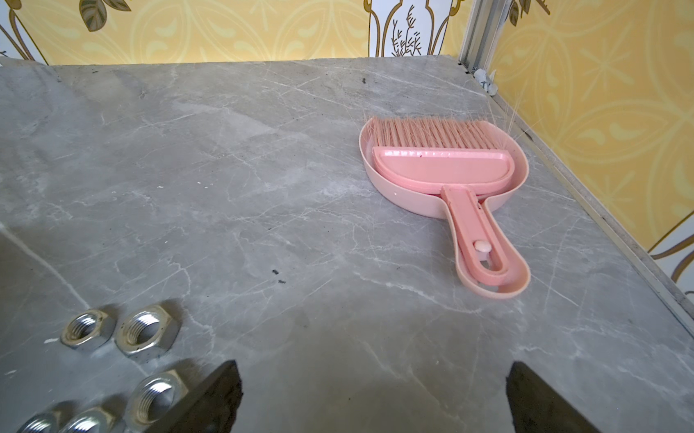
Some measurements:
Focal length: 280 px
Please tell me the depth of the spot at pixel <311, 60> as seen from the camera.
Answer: approx. 40.7 cm
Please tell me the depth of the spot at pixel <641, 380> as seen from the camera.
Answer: approx. 14.7 cm
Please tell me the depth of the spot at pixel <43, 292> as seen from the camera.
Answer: approx. 18.4 cm
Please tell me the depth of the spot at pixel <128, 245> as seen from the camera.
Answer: approx. 20.5 cm
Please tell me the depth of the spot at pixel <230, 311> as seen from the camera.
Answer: approx. 17.5 cm
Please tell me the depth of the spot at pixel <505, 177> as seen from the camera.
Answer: approx. 21.6 cm
